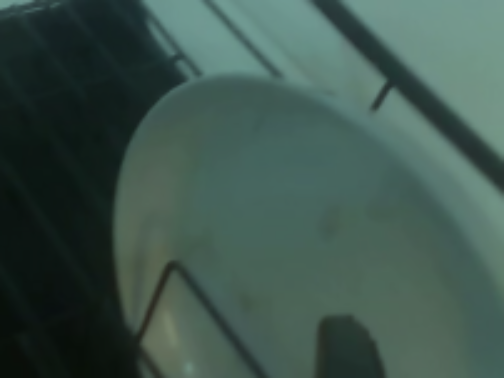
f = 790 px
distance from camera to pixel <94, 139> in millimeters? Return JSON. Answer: {"estimate_mm": 409}
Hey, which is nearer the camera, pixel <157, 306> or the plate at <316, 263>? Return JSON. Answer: {"estimate": "plate at <316, 263>"}
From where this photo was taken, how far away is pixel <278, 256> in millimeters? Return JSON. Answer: {"estimate_mm": 254}
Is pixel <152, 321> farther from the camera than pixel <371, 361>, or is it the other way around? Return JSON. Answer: {"estimate": "pixel <152, 321>"}
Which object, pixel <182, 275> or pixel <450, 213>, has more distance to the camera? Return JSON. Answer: {"estimate": "pixel <182, 275>"}
